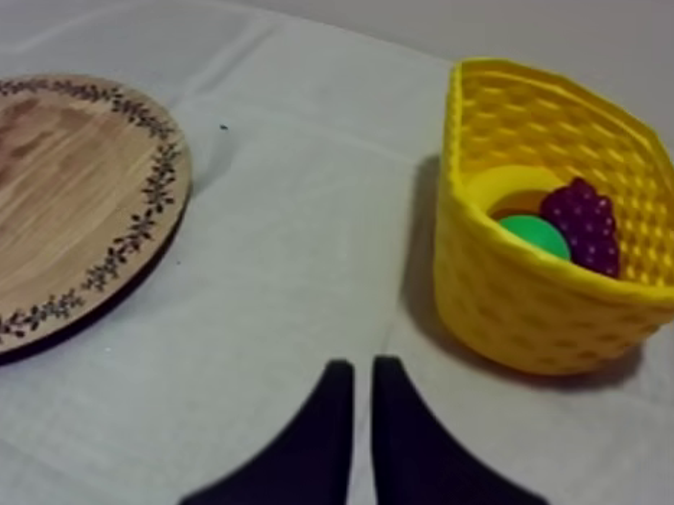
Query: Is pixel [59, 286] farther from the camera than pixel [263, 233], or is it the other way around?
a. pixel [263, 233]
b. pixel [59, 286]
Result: a
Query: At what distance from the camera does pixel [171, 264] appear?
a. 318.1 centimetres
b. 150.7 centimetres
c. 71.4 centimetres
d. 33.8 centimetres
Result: d
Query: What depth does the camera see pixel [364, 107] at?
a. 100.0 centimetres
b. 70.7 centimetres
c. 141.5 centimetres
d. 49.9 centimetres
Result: d
